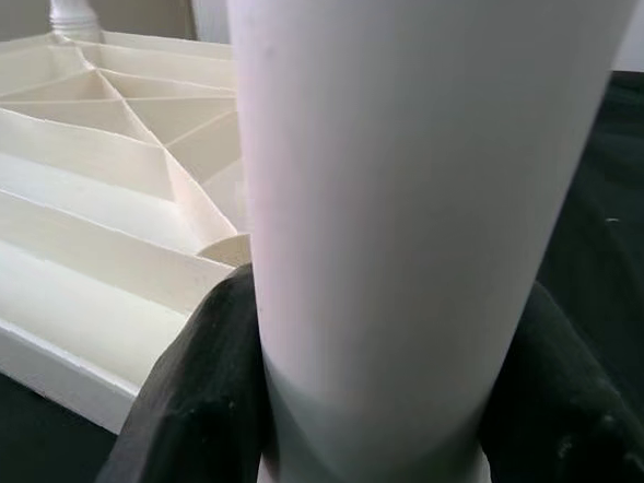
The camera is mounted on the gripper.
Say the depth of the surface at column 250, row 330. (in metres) Approximately 0.063 metres
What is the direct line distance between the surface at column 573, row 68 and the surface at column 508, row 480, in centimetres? Approximately 5.5 centimetres
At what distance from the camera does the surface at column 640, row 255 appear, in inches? Approximately 8.2 inches
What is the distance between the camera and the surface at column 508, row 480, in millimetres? Approximately 63 millimetres
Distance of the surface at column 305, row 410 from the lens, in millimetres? Approximately 61 millimetres
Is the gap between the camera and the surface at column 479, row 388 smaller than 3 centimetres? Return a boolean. False
